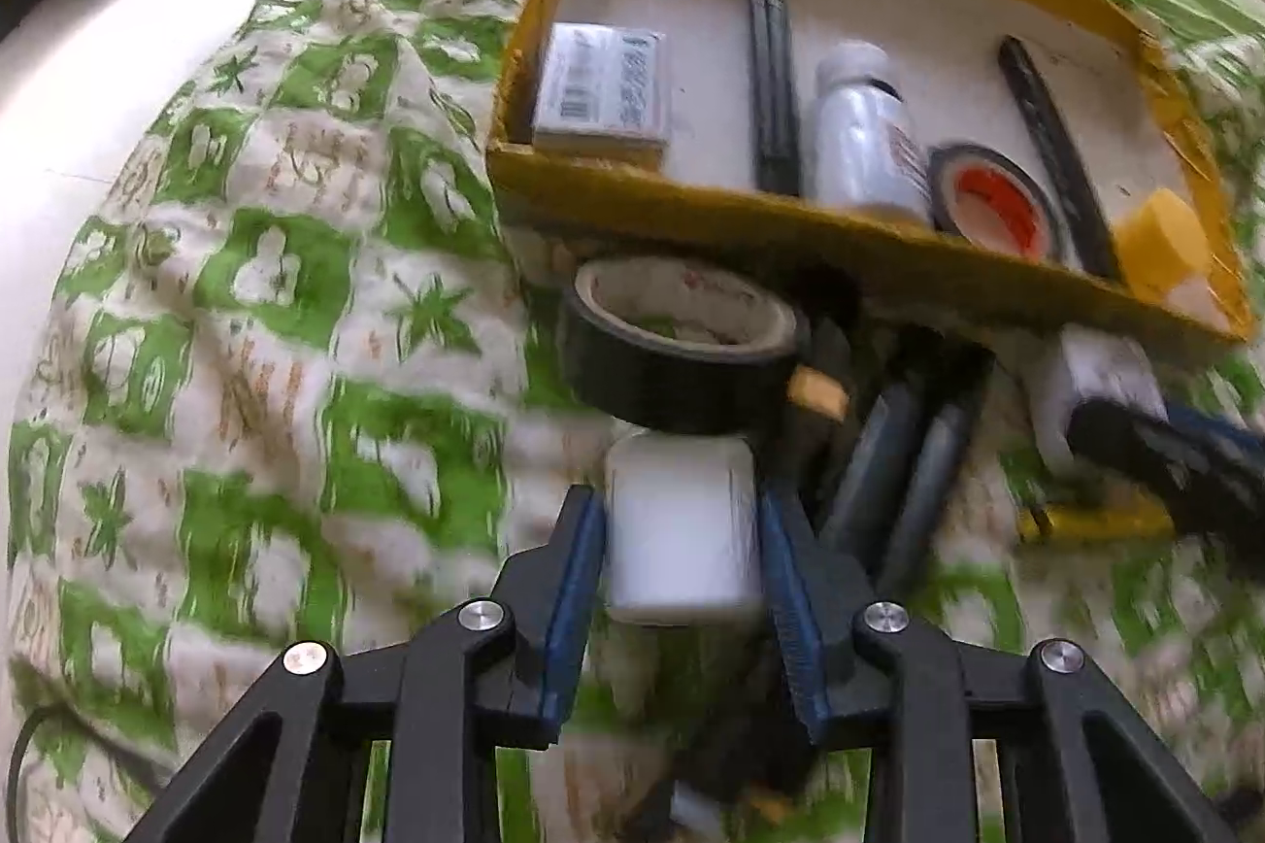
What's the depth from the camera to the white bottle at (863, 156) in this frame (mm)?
155 millimetres

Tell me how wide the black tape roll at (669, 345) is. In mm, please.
47 millimetres

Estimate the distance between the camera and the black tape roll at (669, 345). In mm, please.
109 millimetres

